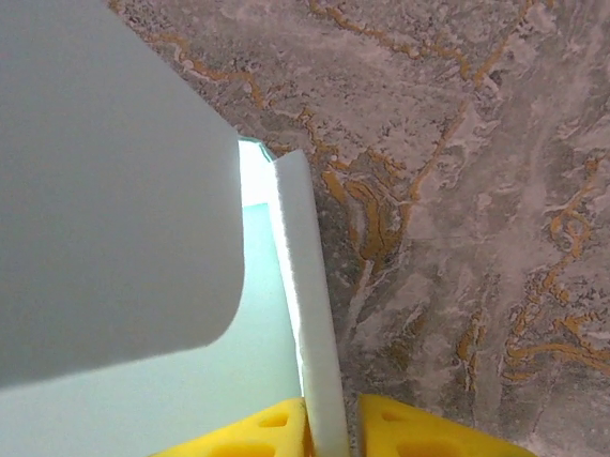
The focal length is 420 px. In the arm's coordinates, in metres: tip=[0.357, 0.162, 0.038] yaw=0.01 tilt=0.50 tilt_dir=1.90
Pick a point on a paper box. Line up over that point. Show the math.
Paper box: at (308, 310)
Where the gripper would land: (335, 415)
Offset right in the image ≈ -0.002 m
Offset up in the image ≈ 0.025 m
Image right, in the arm's axes = (cos(yaw), sin(yaw)) = (cos(0.01), sin(0.01)) = (1.000, 0.010)
Image up, in the arm's axes = (-sin(yaw), cos(yaw)) = (-0.010, 1.000)
Move = offset right * image right + offset up * image up = -0.002 * (1.000, 0.010) + 0.025 * (-0.010, 1.000) = (-0.002, 0.025) m
New position = tip + move = (0.357, 0.162) + (-0.002, 0.025) = (0.355, 0.187) m
Length of the move = sqrt((-0.002)^2 + 0.025^2) = 0.025 m
Lined up already (within 0.02 m)? 0.025 >= 0.02, so no
